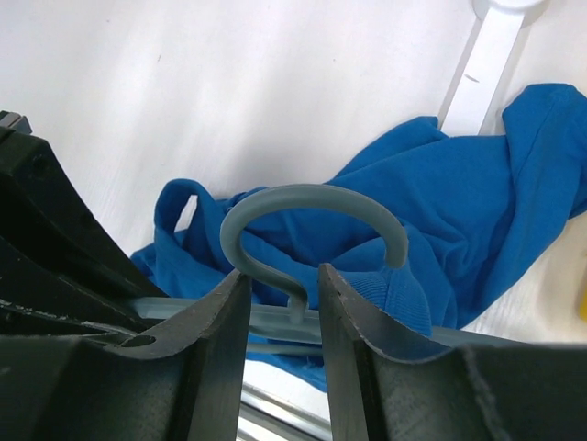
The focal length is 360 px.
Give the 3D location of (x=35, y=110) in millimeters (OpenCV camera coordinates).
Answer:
(-301, -132, 415)

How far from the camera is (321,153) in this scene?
0.333m

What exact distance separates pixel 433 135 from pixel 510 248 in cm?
10.3

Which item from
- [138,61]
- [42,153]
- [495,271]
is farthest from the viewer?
[138,61]

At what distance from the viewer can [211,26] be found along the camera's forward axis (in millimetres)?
374

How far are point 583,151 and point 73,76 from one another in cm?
50.6

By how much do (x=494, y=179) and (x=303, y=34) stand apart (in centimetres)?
22.3

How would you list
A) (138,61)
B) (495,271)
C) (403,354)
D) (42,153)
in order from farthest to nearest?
(138,61) → (495,271) → (42,153) → (403,354)

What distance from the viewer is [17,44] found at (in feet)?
1.413

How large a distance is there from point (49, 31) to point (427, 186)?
46.3 centimetres

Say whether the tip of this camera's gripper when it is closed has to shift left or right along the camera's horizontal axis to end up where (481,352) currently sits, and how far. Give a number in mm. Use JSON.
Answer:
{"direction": "right", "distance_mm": 22}

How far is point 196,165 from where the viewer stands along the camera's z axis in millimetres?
361

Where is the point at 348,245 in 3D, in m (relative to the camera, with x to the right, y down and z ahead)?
(0.042, 0.017, 0.278)

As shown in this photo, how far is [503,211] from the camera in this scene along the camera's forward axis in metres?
0.277

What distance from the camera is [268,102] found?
350 millimetres

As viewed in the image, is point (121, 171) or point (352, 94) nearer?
point (352, 94)

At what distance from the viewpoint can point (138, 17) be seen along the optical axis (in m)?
0.396

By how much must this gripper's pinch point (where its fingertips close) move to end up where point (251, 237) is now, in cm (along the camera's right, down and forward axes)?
(-3.1, -0.9, 14.8)

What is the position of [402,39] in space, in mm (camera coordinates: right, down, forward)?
(100, -169, 328)

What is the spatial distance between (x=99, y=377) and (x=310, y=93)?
33.8cm

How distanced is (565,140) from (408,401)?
309 millimetres

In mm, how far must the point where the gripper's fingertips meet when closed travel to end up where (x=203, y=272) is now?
157

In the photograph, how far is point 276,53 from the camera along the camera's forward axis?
35.4cm

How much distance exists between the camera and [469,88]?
29.4 centimetres

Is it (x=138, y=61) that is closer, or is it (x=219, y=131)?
(x=219, y=131)

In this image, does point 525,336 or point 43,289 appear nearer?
point 43,289

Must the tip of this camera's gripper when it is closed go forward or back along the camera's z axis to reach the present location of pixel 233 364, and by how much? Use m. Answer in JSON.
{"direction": "back", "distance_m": 0.051}
